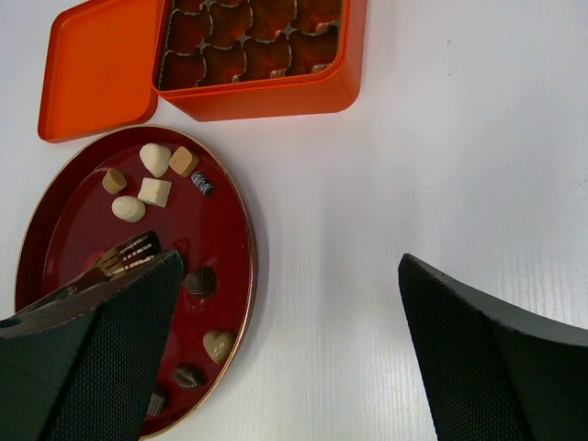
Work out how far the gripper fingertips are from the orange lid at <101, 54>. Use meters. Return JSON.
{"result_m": 0.450}

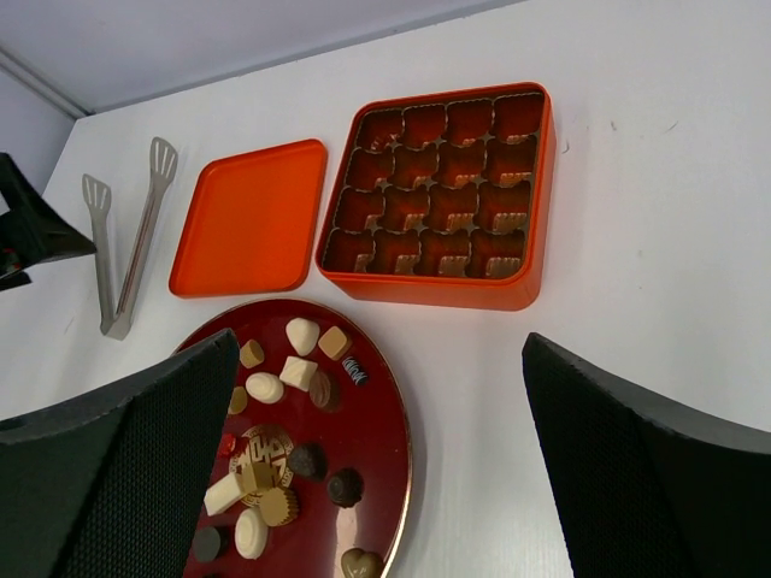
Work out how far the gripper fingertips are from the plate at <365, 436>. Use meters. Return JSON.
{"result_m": 0.260}

